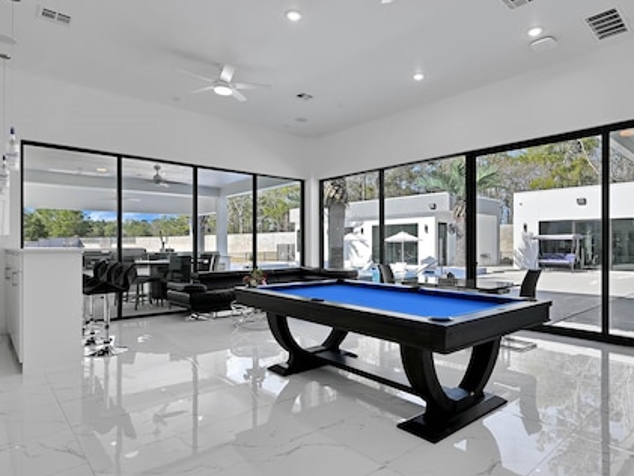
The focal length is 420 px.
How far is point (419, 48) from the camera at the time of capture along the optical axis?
5.08 m

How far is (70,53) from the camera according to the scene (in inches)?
221

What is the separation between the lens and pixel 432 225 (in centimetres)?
738

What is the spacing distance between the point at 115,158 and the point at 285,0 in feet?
14.4

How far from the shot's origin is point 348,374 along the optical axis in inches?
158

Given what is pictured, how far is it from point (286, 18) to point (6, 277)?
4.74 m

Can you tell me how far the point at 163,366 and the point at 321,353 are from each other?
1.65m

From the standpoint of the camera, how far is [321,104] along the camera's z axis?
7.29 meters

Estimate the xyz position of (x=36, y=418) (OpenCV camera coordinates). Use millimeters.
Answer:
(-2019, 1318, 3265)

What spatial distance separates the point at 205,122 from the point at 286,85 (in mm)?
2256

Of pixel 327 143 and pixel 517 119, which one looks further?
pixel 327 143

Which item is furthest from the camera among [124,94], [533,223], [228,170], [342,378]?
[228,170]

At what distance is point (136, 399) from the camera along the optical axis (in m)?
3.56

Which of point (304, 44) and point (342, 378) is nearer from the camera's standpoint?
point (342, 378)

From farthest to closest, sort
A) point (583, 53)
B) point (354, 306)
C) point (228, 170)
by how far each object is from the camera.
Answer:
point (228, 170) → point (583, 53) → point (354, 306)

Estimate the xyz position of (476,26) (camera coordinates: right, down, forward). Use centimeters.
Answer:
(177, -233, 449)

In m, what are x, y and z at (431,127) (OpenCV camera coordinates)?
(1.97, -1.87, 6.96)

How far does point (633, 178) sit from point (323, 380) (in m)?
4.50

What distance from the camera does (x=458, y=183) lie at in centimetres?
676

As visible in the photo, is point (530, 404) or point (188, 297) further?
point (188, 297)

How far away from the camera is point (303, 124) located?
27.9 feet

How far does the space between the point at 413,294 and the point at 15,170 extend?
18.6 ft

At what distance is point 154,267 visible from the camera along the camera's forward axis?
7890 millimetres
